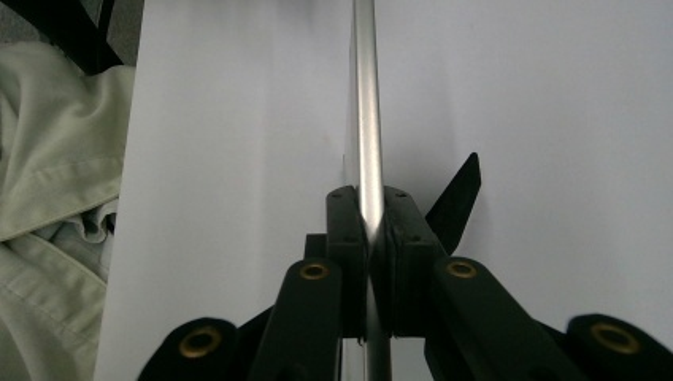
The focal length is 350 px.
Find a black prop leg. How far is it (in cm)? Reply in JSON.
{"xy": [459, 197], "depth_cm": 24.1}
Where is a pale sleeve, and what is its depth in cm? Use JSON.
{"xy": [48, 197], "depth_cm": 26.7}
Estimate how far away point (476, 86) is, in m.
0.262
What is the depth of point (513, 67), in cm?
26.3
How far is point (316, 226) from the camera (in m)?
0.249
